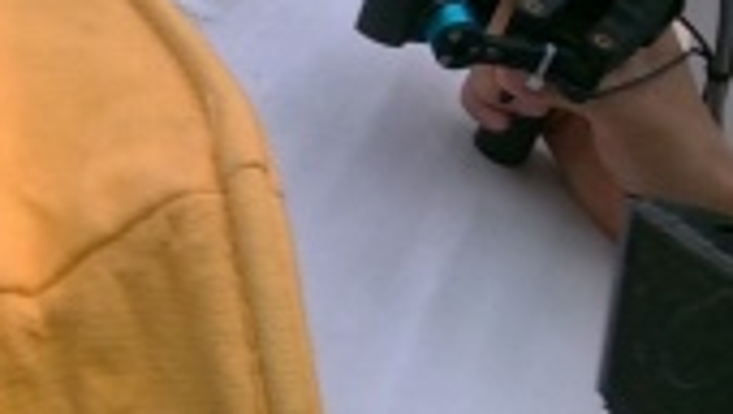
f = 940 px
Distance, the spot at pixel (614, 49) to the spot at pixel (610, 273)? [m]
0.116 meters
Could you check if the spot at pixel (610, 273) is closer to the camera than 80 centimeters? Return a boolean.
True
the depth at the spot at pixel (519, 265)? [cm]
36.8 centimeters
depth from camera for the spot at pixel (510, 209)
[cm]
38.9 centimeters
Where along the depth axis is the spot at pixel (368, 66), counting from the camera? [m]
0.416 meters
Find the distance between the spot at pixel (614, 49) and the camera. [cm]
29.8 centimeters
